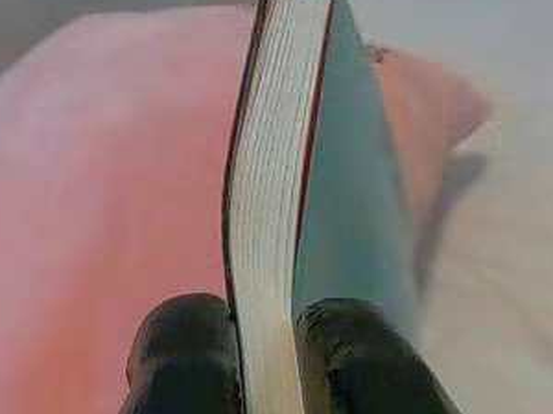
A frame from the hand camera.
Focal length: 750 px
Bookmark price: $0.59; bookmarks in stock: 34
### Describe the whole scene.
Two dark gripper fingers are at the bottom of the view, with a book held upright so its page edges face the camera. Behind it is something pink and orange that looks soft, along with a pale surface. The picture is rather blurry.

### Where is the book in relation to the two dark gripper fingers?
The book is between the two dark gripper fingers.

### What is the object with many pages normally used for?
It is normally used for reading.

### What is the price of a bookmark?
$0.59

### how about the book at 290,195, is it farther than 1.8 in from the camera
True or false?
True.

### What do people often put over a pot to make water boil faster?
A lid

